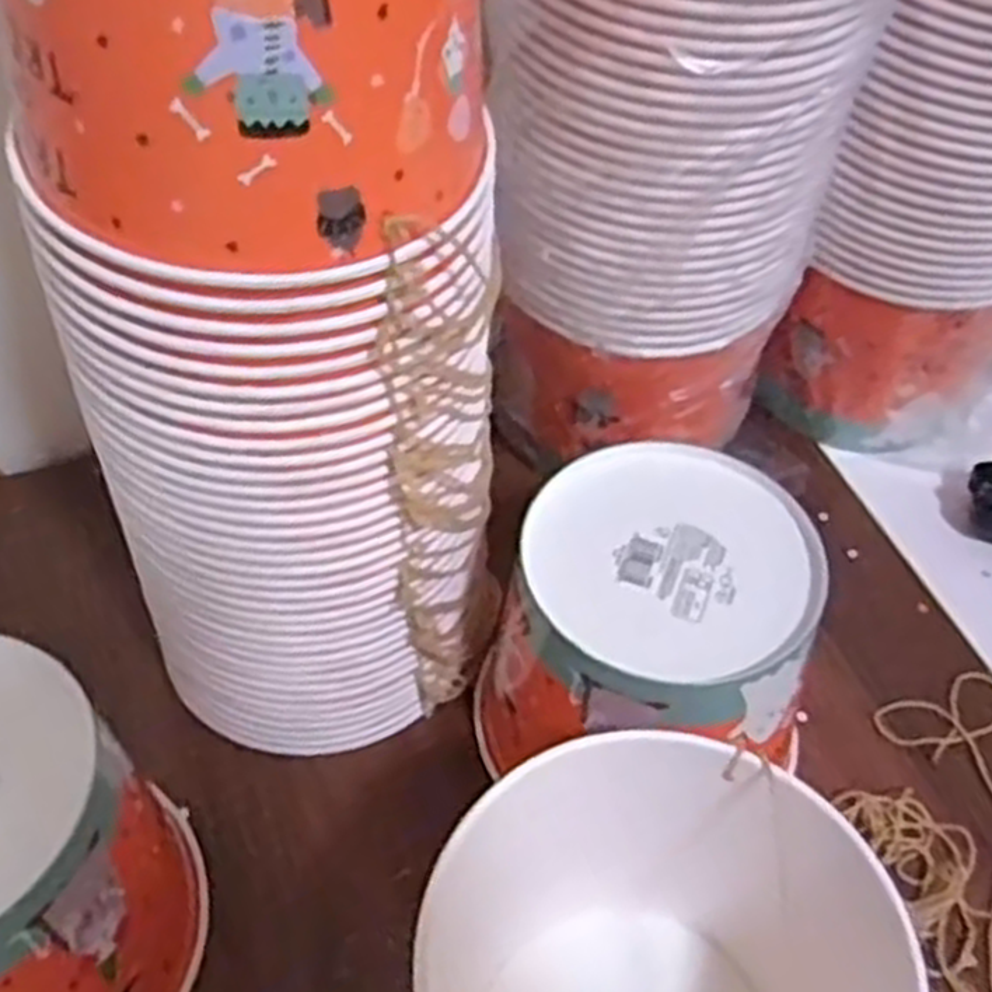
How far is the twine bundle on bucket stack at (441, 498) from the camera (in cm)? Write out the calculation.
Opposite edges: (438, 226), (428, 713)
True span: about 20.2 cm
Apparent span = sqrt((438 - 428)^2 + (713 - 226)^2) = 487 px
Focal length: about 1100 px
Distance = focal length * true span / apparent span = 1100 * 20.2 / 487 = 45.6 cm
